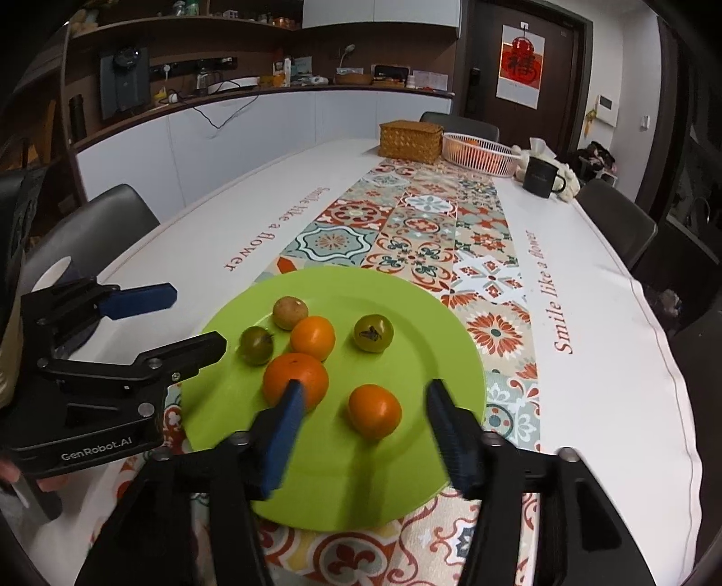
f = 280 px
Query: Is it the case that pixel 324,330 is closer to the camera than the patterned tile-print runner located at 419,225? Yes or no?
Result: yes
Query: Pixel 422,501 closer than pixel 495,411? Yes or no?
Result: yes
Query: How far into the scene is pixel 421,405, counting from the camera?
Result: 17.9 centimeters
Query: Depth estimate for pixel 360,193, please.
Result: 46.3 centimeters
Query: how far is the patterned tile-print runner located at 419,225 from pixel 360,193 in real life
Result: 14.6 centimeters
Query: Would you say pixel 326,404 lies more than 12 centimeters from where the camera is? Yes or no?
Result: yes
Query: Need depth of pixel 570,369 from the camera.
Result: 20.8 centimeters
